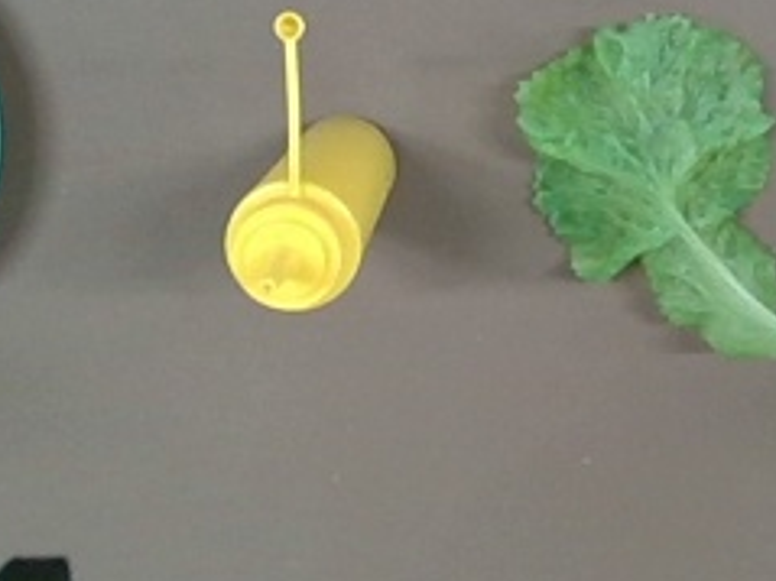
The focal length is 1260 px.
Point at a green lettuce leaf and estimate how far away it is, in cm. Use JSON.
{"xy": [647, 124], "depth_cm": 55.6}
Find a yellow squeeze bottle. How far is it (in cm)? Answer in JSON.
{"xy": [303, 228], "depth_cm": 42.6}
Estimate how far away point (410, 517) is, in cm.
60.6
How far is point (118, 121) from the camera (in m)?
0.571
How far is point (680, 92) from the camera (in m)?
0.557
